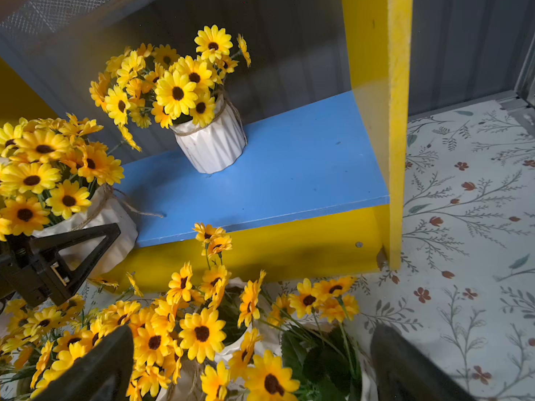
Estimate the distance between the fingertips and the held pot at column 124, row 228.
Roughly 27.8cm

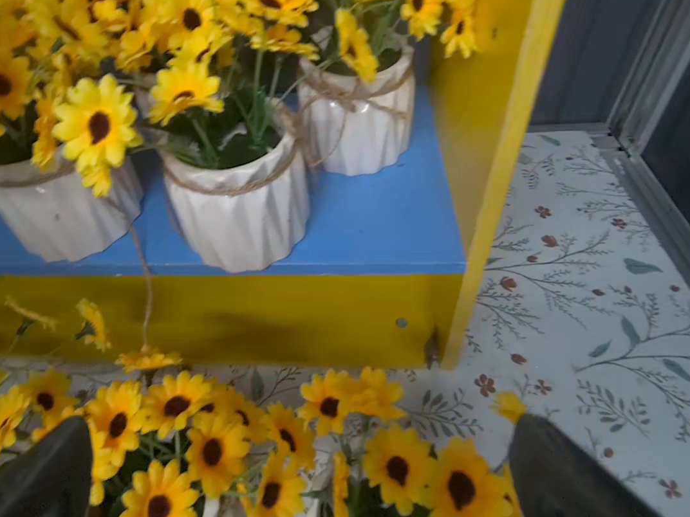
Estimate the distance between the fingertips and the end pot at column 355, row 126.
Roughly 24.7cm

